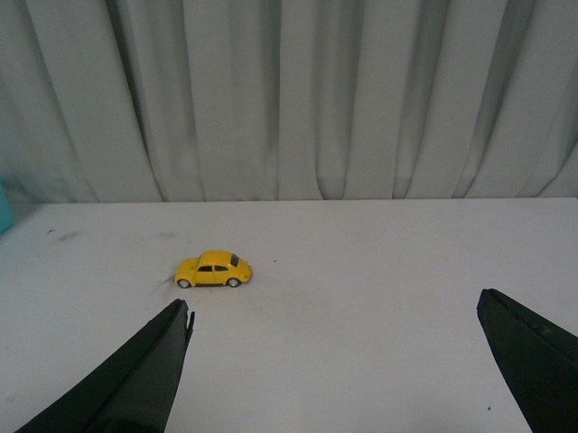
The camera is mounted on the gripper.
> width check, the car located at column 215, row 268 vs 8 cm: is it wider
Nope
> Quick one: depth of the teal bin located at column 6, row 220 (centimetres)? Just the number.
61.4
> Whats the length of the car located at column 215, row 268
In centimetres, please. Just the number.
10.0
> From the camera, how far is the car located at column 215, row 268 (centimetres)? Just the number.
46.9
